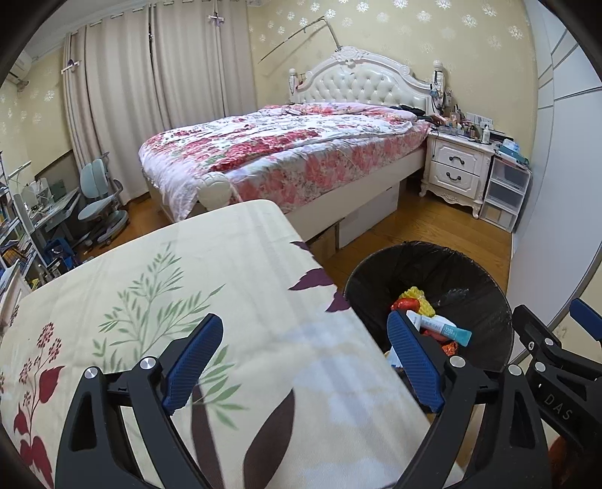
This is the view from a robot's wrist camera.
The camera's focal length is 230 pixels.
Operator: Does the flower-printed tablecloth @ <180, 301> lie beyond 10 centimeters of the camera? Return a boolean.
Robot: True
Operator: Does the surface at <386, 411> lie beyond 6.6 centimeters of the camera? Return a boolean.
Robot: True
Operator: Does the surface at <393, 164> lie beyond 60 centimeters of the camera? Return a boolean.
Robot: True
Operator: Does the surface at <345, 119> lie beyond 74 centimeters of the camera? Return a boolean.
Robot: True
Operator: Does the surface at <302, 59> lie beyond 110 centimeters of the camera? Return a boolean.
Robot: True
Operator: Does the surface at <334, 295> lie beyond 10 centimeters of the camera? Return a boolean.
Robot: True
